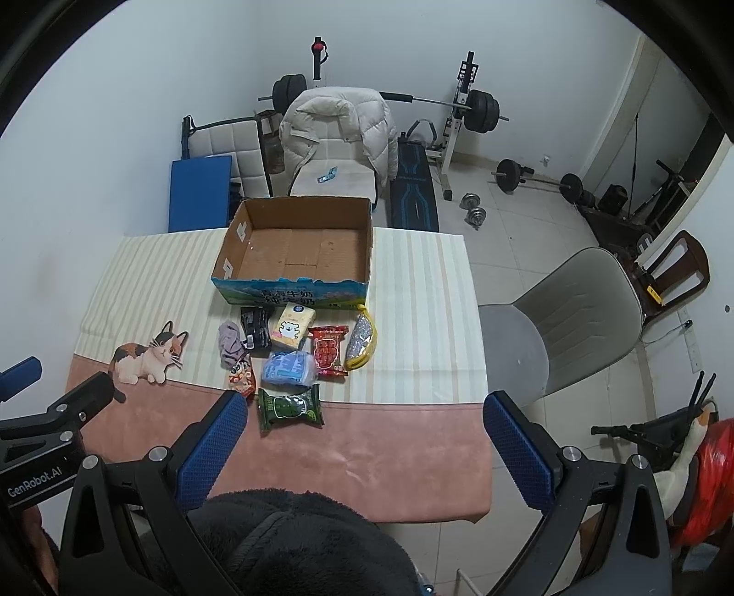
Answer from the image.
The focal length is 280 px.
Q1. Given the surface at (337,481) and the surface at (512,248), return the one farther from the camera.
A1. The surface at (512,248) lies farther out.

Q2. Which one's further back, the surface at (144,316) or the surface at (473,466)?
A2. Farther: the surface at (144,316)

Q3. Compute the depth of the surface at (549,225) in camera coordinates. Answer in centimetres. A rough figure will do.
A3. 188 centimeters, roughly.

